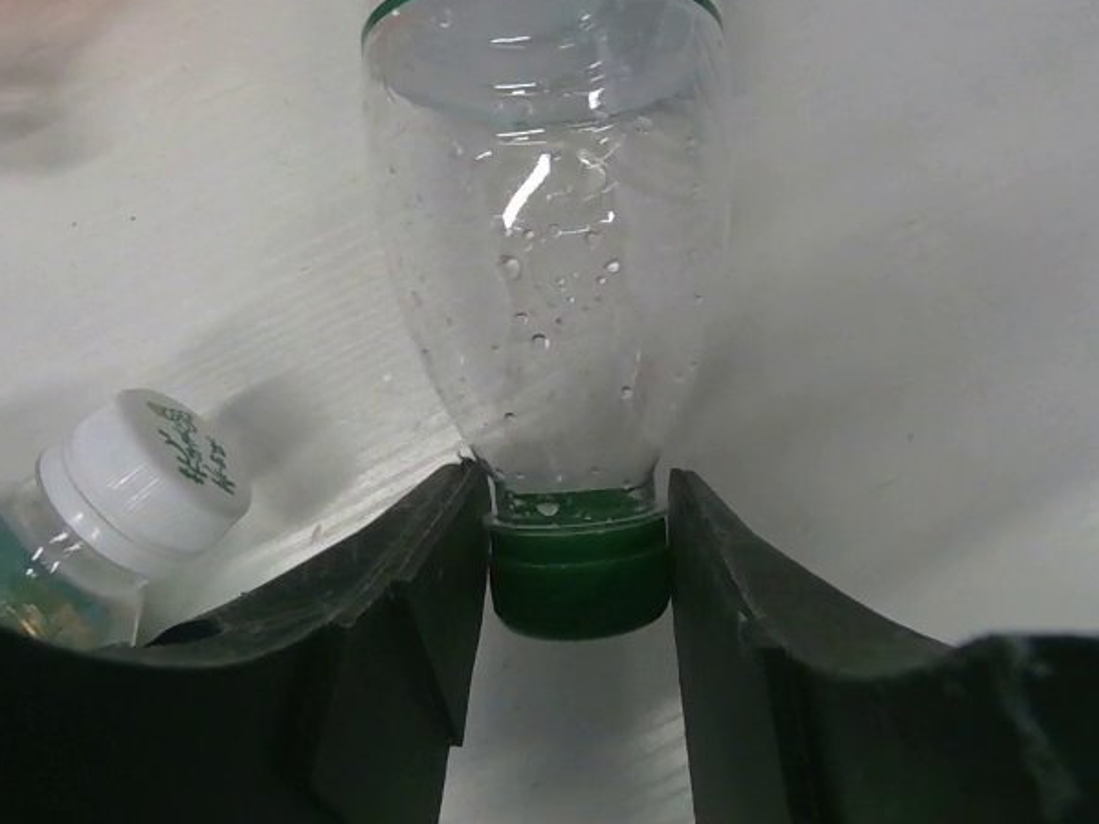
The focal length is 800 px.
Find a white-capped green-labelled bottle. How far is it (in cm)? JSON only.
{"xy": [543, 52], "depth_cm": 11.8}
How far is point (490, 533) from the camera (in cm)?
13.1
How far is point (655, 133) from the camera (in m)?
0.122
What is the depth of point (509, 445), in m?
0.127
